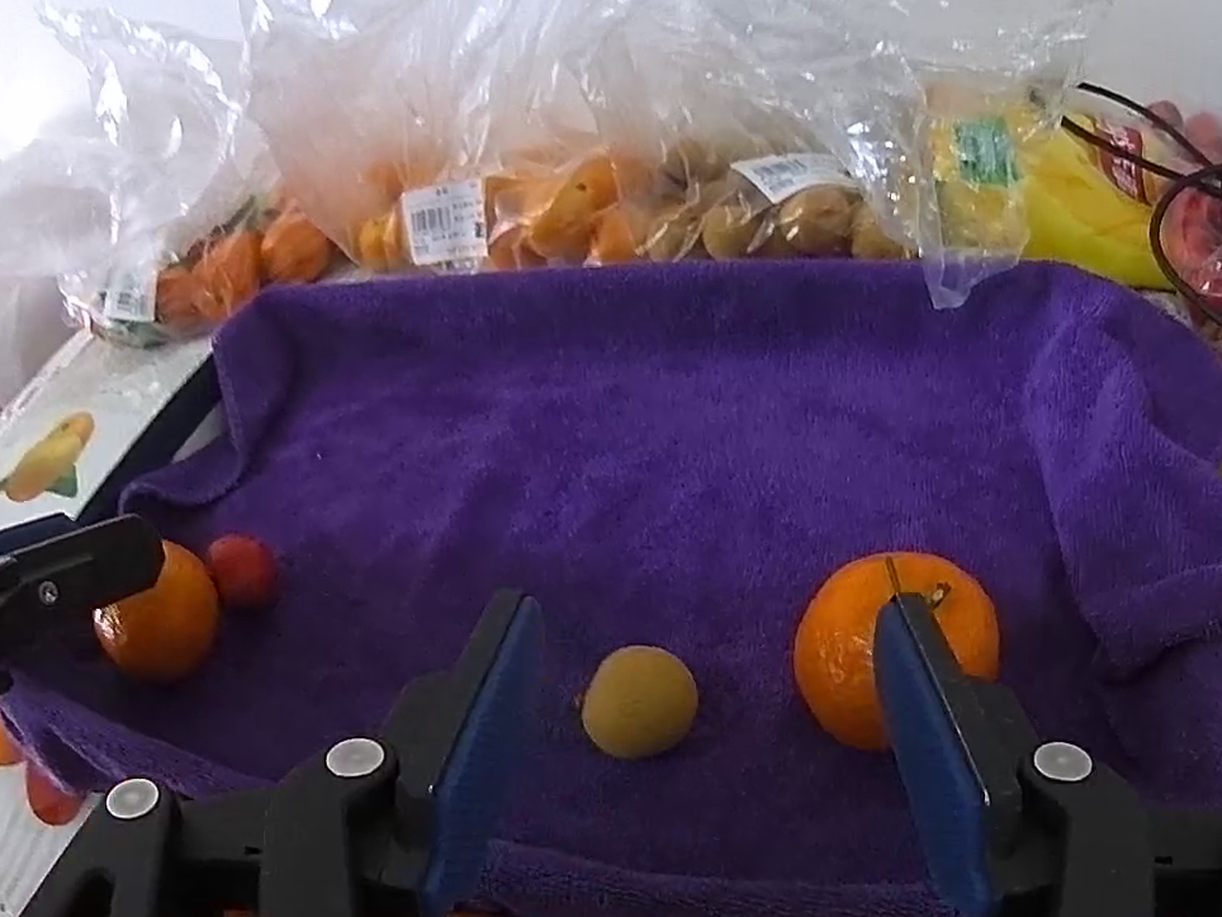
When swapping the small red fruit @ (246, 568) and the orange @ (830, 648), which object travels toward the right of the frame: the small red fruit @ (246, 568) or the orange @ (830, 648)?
the small red fruit
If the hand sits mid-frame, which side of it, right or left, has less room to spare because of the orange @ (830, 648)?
right
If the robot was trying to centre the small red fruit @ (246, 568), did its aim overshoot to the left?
no
